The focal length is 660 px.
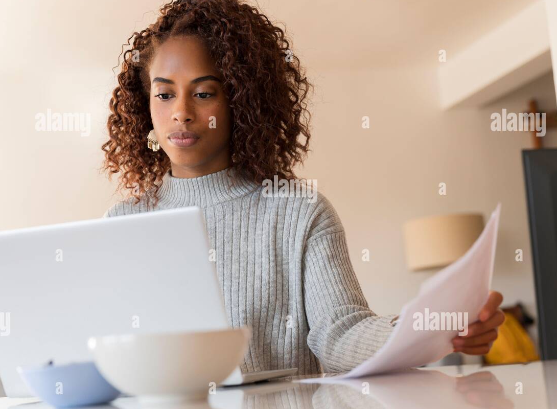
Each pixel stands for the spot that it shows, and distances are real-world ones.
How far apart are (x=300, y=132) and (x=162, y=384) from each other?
1165 millimetres

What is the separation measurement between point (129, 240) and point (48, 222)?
3755mm

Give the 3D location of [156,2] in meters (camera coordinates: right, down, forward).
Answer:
(-0.68, -1.12, 3.68)

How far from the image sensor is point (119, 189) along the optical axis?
1711 millimetres

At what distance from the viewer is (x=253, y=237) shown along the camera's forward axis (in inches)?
55.5

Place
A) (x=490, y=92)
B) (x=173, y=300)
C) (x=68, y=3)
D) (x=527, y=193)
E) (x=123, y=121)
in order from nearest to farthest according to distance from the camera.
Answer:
(x=173, y=300), (x=123, y=121), (x=527, y=193), (x=68, y=3), (x=490, y=92)

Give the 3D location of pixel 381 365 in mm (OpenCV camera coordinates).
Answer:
(131, 204, 831)

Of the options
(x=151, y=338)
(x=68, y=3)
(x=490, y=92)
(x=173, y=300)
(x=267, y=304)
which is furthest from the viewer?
(x=490, y=92)

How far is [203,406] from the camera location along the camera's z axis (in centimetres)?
62

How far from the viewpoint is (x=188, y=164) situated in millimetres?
1450

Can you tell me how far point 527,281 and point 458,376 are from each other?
168 inches

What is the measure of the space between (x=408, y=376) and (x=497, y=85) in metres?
3.85

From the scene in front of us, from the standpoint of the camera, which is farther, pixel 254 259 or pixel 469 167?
pixel 469 167

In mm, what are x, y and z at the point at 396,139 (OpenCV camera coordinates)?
(856, -473, 4774)

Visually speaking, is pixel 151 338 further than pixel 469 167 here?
No

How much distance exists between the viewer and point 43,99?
4.38 metres

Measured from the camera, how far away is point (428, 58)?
4645 millimetres

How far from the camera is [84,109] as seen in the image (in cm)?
443

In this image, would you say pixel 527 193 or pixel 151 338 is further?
pixel 527 193

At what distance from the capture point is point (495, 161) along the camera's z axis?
4.88 m

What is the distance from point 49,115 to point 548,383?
4142 mm

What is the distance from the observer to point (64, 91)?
442 centimetres

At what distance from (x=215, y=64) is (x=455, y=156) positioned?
3.66m
